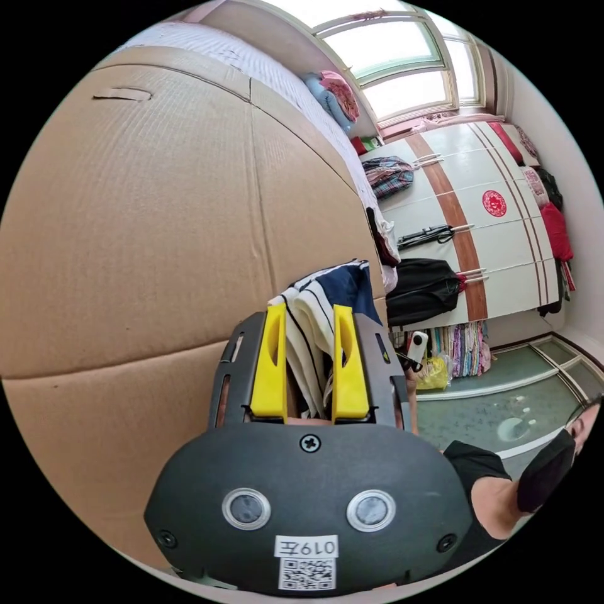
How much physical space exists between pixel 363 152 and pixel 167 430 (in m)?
3.51

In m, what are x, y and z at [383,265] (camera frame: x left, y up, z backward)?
(-0.521, 0.271, -1.102)

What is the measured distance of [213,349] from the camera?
0.18 m

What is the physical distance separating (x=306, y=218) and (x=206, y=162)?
251mm

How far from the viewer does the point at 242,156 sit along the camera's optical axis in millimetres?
250

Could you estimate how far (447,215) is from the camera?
1.74 metres

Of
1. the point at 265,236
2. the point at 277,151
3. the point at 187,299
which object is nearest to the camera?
the point at 187,299

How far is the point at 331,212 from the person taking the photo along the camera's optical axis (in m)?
0.52

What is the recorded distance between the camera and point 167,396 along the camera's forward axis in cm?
12.8

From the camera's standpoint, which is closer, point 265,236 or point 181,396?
point 181,396

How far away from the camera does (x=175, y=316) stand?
153mm

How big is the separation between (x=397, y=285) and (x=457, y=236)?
3.655 feet

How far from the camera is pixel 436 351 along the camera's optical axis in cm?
206.1

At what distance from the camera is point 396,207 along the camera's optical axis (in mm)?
2146

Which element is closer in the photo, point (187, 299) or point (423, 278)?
point (187, 299)

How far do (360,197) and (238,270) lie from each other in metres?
1.17

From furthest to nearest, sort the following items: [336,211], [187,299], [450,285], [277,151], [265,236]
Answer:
1. [450,285]
2. [336,211]
3. [277,151]
4. [265,236]
5. [187,299]

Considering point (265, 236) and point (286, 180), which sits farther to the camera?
point (286, 180)

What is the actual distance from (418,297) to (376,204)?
1207 millimetres

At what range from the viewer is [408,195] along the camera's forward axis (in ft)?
6.57

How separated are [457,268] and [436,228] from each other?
0.60 metres

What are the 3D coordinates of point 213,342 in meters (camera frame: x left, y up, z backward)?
(0.105, -0.042, -0.183)

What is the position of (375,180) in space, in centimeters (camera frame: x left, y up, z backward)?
(-99.2, 176.7, -201.5)
